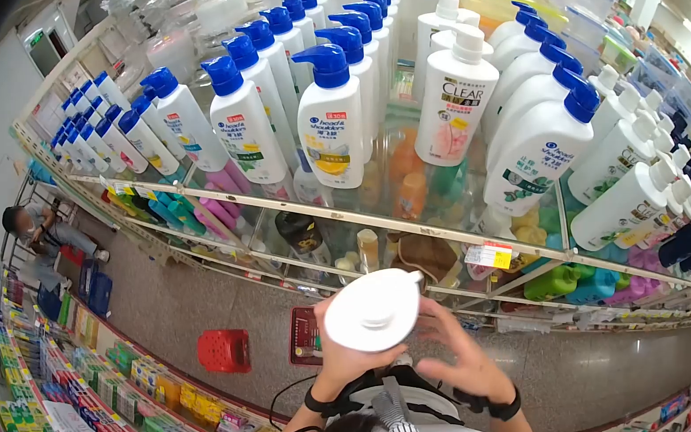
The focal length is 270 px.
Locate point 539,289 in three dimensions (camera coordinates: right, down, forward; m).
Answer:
(0.498, 0.184, 0.547)

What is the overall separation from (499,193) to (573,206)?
192mm

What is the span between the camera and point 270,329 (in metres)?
1.37

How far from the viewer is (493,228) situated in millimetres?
517

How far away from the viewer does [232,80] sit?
258 mm

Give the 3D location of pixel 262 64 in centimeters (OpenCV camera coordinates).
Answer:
(-10.9, -19.6, 29.9)

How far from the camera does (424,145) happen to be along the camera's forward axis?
15.39 inches

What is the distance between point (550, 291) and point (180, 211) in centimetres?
102.4

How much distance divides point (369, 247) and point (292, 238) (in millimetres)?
178

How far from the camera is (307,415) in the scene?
29.5 centimetres

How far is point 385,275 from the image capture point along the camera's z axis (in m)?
0.24

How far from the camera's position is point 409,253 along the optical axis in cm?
67.9

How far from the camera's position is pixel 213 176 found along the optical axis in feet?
2.31

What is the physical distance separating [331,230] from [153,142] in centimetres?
116.8

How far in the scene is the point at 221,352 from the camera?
1145mm

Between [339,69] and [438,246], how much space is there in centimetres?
53.1

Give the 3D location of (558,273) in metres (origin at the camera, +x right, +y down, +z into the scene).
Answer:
(0.491, 0.126, 0.472)
